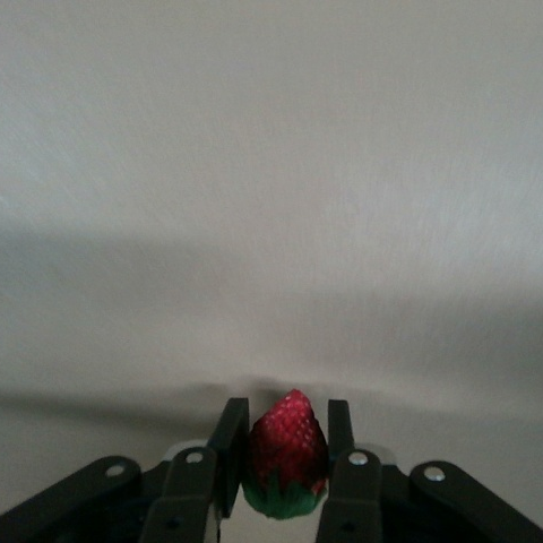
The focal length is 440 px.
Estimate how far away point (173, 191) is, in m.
0.162
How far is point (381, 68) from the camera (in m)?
0.168
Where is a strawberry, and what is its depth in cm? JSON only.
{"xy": [286, 455], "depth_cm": 13.4}
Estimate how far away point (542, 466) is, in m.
0.190
